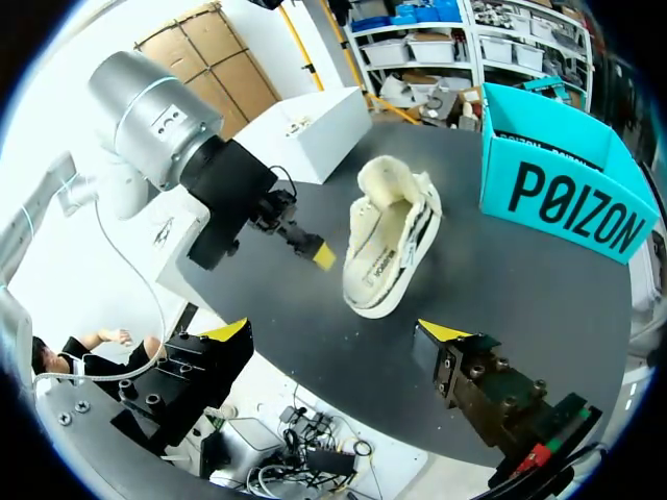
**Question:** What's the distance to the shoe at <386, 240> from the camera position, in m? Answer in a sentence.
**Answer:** The estimated depth of the shoe at <386, 240> from the camera is 0.318 m.

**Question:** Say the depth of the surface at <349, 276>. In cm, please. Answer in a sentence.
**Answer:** The camera sees the surface at <349, 276> at a depth of 30.1 cm.

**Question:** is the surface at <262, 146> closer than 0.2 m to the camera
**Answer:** No.

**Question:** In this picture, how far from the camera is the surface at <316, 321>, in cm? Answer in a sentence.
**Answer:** The depth of the surface at <316, 321> is 33.0 cm.

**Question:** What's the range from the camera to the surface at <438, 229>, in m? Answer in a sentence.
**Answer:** From the viewpoint of this photo, the surface at <438, 229> is 0.341 m away.

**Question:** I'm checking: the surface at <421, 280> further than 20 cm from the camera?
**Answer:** Yes.

